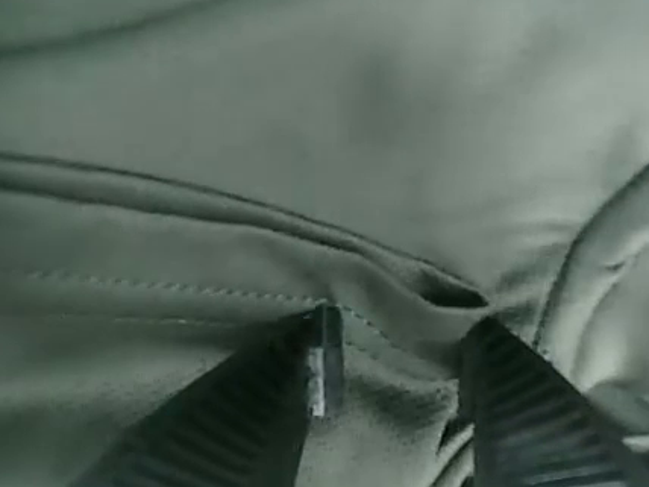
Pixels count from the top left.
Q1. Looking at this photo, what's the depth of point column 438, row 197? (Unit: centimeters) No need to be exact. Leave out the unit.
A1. 11

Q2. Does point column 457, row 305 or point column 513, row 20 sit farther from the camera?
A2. point column 457, row 305

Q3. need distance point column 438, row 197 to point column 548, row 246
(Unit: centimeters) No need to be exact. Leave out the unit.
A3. 2

